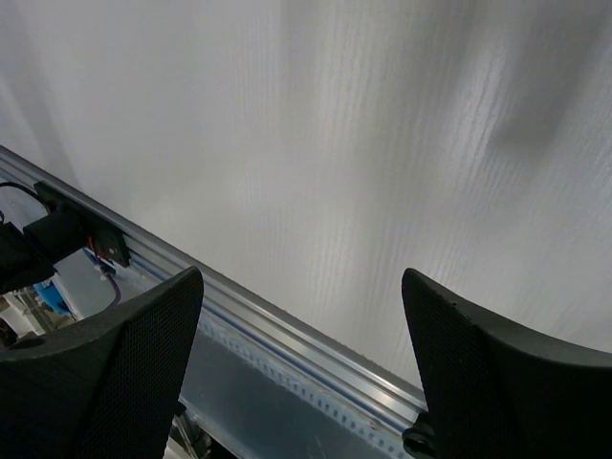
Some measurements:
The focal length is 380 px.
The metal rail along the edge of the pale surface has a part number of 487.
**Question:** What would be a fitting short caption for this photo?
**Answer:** Gripper over a bare pale surface

**Question:** If I drew a straight line from the surface at (304,181) to the aluminium rail near (287,335), how long would it be? Tell me briefly.
**Answer:** Estimated: 19.1 centimetres.

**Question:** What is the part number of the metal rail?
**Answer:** 487

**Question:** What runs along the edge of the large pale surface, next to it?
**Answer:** A silvery metal rail

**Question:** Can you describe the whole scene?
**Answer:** Two dark gripper fingers reach in from the bottom of the view over a broad, empty, pale surface. A metallic rail runs diagonally along its edge, with a black device and some cables at the left. Beyond the rail, a cluttered area is partly visible in the lower left corner.

